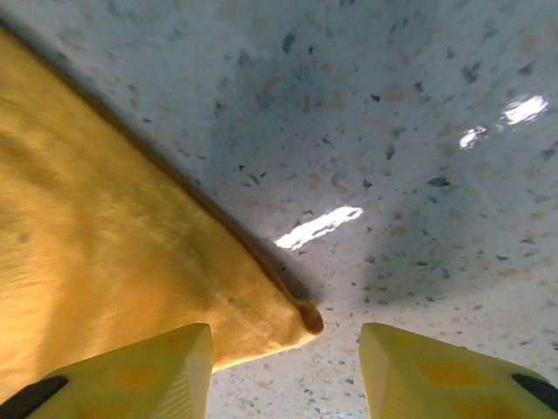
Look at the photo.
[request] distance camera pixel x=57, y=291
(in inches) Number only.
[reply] 4.6
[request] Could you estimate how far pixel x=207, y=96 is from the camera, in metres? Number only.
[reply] 0.073
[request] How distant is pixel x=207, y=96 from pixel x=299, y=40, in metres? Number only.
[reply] 0.022
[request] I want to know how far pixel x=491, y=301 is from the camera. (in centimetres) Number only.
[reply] 9.2
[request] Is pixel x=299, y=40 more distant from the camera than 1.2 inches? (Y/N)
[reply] Y
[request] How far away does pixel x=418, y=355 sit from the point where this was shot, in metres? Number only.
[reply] 0.070
